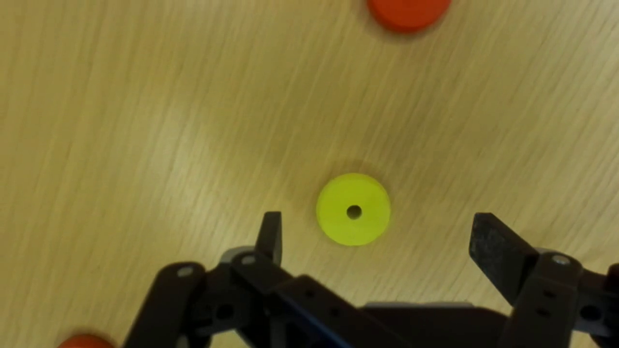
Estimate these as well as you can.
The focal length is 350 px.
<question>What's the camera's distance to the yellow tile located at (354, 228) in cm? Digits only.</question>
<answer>17.5</answer>
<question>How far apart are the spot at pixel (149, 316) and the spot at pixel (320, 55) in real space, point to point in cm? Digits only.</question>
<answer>12.7</answer>
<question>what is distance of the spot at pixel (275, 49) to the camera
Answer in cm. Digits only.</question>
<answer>16.4</answer>
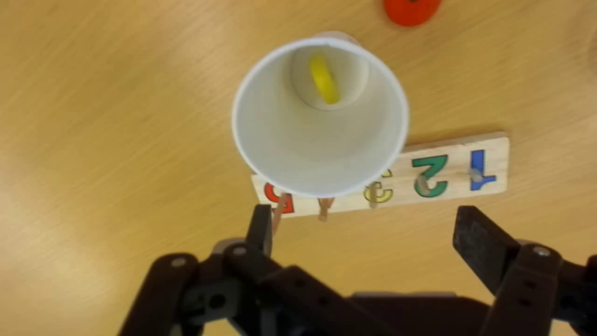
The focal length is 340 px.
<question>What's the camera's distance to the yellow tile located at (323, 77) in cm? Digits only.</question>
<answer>24.5</answer>
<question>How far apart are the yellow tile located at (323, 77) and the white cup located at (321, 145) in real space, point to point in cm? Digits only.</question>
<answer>5.3</answer>
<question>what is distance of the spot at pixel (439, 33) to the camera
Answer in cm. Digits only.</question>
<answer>24.3</answer>
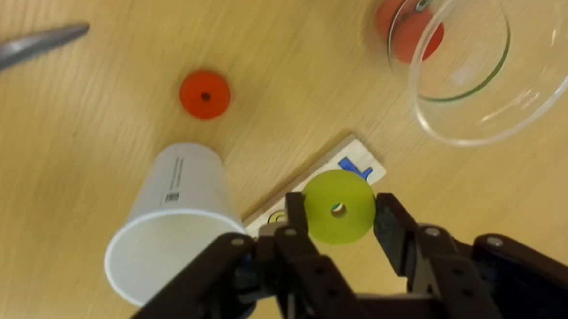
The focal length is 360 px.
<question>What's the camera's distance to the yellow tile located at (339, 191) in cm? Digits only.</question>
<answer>16.4</answer>
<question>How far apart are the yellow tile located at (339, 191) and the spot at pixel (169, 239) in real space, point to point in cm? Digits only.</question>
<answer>16.4</answer>
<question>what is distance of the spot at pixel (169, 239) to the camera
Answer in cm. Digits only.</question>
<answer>27.2</answer>
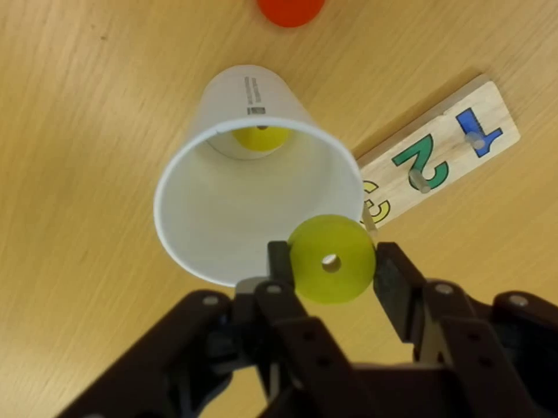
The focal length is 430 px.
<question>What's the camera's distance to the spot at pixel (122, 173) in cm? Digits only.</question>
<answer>28.4</answer>
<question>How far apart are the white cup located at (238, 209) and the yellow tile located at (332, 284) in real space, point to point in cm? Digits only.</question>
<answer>8.8</answer>
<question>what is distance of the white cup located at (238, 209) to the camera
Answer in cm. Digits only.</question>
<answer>23.7</answer>
